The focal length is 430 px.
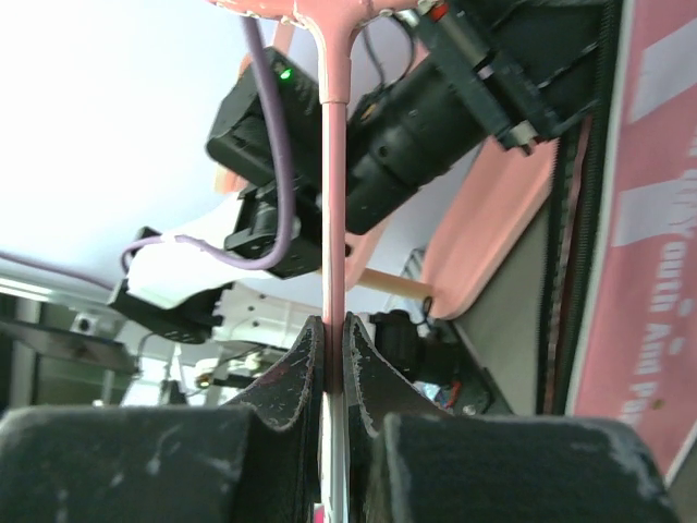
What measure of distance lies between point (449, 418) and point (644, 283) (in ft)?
0.777

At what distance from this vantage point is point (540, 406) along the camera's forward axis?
263mm

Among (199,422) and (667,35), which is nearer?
(199,422)

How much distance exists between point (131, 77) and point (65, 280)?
0.418 metres

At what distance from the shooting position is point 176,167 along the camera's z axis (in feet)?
2.403

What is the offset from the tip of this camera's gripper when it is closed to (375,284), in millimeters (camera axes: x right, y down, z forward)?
(45, 10, 515)

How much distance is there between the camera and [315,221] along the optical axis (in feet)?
0.917

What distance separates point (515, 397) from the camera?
48.7 cm

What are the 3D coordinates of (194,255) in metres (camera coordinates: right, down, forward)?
(-0.132, -0.008, 0.365)

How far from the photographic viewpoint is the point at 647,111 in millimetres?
195

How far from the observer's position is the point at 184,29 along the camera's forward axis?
625 mm

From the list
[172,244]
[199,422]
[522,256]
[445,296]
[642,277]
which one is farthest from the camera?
[445,296]

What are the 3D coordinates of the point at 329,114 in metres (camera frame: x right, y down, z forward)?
(-0.005, -0.042, 0.120)

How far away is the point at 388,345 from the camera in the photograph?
0.549 metres

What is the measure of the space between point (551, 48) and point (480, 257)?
40.2 centimetres

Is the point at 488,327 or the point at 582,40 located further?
the point at 488,327

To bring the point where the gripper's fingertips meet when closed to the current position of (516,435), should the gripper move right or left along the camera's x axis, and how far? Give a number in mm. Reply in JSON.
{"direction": "right", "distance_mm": 17}

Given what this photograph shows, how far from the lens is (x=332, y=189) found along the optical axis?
122mm

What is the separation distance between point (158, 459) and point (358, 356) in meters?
0.075

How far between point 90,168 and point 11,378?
3.578 m

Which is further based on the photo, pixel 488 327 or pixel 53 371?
pixel 53 371

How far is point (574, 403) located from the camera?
0.794 ft

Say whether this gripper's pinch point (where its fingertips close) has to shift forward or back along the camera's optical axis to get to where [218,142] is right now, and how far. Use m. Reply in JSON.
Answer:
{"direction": "forward", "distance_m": 0.081}

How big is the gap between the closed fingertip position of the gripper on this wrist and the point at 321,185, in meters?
0.116

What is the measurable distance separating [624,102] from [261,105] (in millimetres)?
171

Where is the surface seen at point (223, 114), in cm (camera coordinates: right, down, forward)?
(-6.7, -8.1, 23.0)

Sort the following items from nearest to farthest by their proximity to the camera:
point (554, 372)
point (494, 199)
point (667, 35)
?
point (667, 35)
point (554, 372)
point (494, 199)
